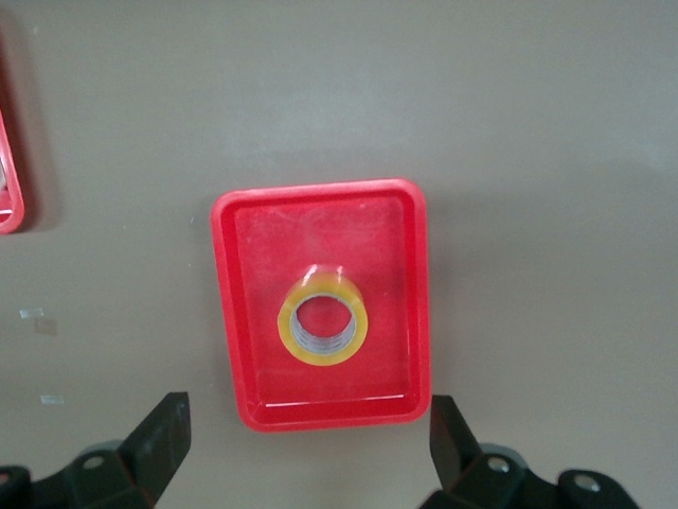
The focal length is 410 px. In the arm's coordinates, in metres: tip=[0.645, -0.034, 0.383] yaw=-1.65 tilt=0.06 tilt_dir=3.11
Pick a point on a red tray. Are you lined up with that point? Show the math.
Red tray: at (342, 244)
Spot straight below the gripper: (329, 250)
Offset right in the image ~ 0.017 m
Offset up in the image ~ 0.008 m
Image right, in the arm's axes = (cos(yaw), sin(yaw)) = (cos(-1.65), sin(-1.65)) = (-0.079, -0.997)
Image up, in the arm's axes = (-sin(yaw), cos(yaw)) = (0.997, -0.079)
Move = offset right * image right + offset up * image up = 0.017 * (-0.079, -0.997) + 0.008 * (0.997, -0.079) = (0.007, -0.018) m
Goal = tip + move = (0.645, -0.034) + (0.007, -0.018) = (0.652, -0.052) m
Distance to move = sqrt(0.007**2 + (-0.018)**2) = 0.019 m
Lined up (within 0.02 m)? 0.019 < 0.02, so yes
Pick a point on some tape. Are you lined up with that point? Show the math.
Tape: at (319, 350)
Spot straight below the gripper: (329, 250)
Offset right in the image ~ -0.015 m
Offset up in the image ~ -0.125 m
Image right, in the arm's axes = (cos(yaw), sin(yaw)) = (cos(-1.65), sin(-1.65)) = (-0.079, -0.997)
Image up, in the arm's axes = (-sin(yaw), cos(yaw)) = (0.997, -0.079)
Move = offset right * image right + offset up * image up = -0.015 * (-0.079, -0.997) + (-0.125) * (0.997, -0.079) = (-0.123, 0.025) m
Goal = tip + move = (0.645, -0.034) + (-0.123, 0.025) = (0.522, -0.009) m
Distance to move = sqrt((-0.123)**2 + 0.025**2) = 0.126 m
Lined up (within 0.02 m)? 0.126 >= 0.02, so no
